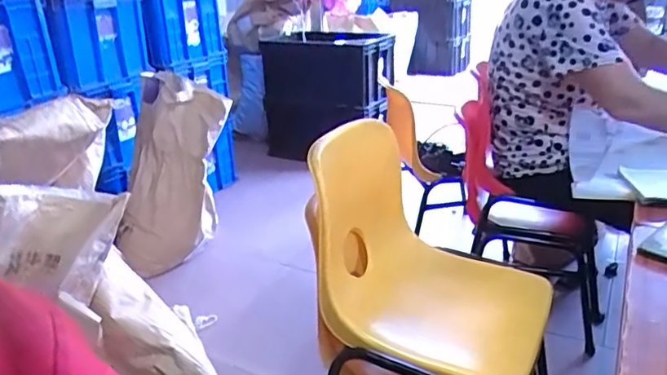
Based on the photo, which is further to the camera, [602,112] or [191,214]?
[191,214]

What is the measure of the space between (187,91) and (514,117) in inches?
39.21

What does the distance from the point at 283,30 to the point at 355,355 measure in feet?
7.419

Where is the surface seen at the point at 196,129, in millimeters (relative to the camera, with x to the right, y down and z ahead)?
(-445, -189, 1799)

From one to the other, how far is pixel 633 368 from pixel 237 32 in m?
2.602

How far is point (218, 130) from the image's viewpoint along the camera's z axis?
181.1cm

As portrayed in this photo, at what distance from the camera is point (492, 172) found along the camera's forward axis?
1419 millimetres

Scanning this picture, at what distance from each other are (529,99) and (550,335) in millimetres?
634

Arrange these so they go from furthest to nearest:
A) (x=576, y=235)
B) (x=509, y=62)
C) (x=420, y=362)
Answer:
(x=576, y=235), (x=509, y=62), (x=420, y=362)

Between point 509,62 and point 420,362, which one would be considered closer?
point 420,362

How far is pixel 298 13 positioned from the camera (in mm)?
2712

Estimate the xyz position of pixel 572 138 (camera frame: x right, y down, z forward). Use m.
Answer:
(0.510, -0.105, 1.184)

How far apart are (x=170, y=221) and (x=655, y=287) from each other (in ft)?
4.933

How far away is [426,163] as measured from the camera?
5.768 ft

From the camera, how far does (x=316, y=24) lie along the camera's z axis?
274.4cm

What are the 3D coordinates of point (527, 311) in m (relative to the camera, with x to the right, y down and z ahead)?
(0.312, 0.199, 0.895)

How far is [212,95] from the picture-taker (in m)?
1.761

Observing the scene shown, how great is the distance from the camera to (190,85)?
1.720 metres

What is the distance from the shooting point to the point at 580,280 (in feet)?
5.197

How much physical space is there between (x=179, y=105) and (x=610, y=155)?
1.256 m

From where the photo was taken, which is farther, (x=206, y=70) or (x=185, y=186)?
(x=206, y=70)

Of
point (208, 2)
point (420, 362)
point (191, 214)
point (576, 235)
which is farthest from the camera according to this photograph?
point (208, 2)

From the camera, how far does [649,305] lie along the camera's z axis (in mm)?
634
